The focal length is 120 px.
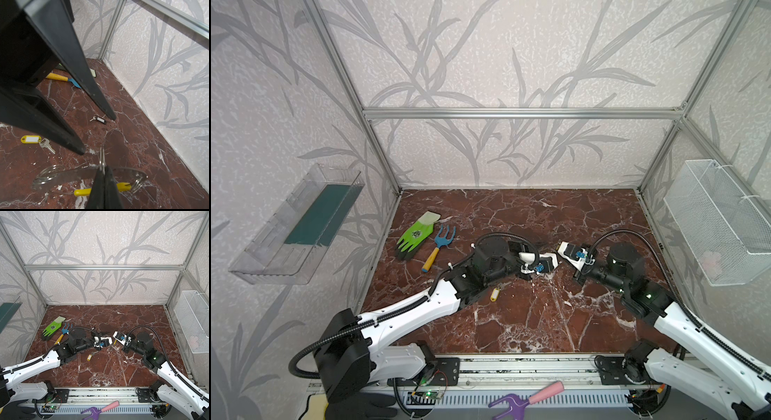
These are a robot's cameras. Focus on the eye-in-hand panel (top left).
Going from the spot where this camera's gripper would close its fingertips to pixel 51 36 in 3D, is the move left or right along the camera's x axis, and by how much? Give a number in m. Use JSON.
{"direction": "left", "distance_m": 0.026}

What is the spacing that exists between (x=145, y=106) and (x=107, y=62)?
414 millimetres

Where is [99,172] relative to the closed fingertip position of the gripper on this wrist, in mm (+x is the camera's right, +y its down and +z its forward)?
(-1, -6, -11)

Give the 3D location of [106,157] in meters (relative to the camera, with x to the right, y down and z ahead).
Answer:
(0.007, 0.161, 0.382)

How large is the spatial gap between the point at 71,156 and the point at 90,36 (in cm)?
69.6

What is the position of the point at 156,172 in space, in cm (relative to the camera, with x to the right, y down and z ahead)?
(18.7, 22.8, 42.2)

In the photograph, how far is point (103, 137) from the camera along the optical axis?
1.395 ft

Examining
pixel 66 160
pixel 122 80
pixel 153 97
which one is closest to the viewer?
pixel 66 160

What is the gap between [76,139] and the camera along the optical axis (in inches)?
3.57

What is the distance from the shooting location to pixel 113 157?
394mm

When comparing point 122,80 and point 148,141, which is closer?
point 148,141

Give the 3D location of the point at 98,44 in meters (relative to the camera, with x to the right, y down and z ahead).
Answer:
(-0.046, -0.394, 0.828)

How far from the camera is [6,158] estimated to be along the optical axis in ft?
0.908

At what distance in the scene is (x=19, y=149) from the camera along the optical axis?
11.79 inches

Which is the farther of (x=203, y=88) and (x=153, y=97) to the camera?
(x=153, y=97)

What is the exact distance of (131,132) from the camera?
0.500 m

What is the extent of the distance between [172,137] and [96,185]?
611 mm

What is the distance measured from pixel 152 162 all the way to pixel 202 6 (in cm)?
57.3

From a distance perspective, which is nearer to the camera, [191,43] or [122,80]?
[191,43]

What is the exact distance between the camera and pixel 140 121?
0.572 metres

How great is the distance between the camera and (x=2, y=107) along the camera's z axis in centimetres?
6.3

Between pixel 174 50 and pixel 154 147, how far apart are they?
41.1cm

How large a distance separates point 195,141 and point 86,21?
0.797 m

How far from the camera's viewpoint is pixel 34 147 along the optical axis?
0.316 metres

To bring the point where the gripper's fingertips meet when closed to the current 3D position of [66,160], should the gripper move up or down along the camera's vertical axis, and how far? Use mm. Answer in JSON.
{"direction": "down", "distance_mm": 96}

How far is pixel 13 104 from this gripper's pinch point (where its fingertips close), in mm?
76

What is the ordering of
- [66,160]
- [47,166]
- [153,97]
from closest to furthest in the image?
[47,166], [66,160], [153,97]
